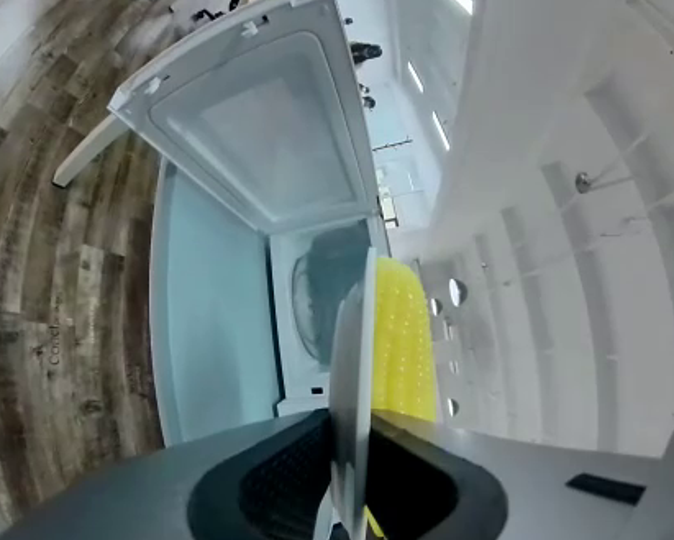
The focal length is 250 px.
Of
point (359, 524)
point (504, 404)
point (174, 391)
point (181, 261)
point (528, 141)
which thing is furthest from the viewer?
point (504, 404)

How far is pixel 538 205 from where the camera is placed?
10.713ft

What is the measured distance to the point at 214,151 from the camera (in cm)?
28.1

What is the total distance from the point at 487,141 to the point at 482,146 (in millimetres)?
98

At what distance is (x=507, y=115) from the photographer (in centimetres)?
225.8

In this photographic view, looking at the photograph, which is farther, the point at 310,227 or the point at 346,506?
the point at 310,227

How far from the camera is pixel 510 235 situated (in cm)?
412.8

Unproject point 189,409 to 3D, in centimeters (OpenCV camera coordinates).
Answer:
(-17.2, 15.8, 23.6)

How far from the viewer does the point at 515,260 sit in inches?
158.57

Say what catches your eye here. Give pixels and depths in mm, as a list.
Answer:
- corn [404,345]: 116 mm
- plate [348,384]: 93 mm

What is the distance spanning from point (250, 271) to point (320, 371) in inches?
8.86

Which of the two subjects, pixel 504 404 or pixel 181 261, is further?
pixel 504 404

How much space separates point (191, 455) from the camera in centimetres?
5.9

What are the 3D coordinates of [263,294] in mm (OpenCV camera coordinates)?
(-143, 47, 469)

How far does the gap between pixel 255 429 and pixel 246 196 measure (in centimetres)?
36.1

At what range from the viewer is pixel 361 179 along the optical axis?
368 mm

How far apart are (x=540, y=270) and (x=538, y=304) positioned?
58.6 centimetres

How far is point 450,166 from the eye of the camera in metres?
3.186
